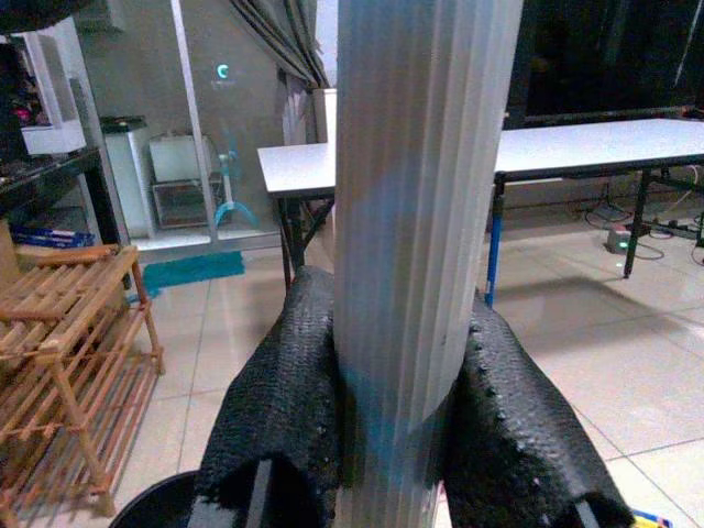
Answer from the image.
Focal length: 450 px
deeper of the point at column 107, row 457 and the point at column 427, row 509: point at column 107, row 457
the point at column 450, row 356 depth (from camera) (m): 0.066
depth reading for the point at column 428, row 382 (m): 0.064
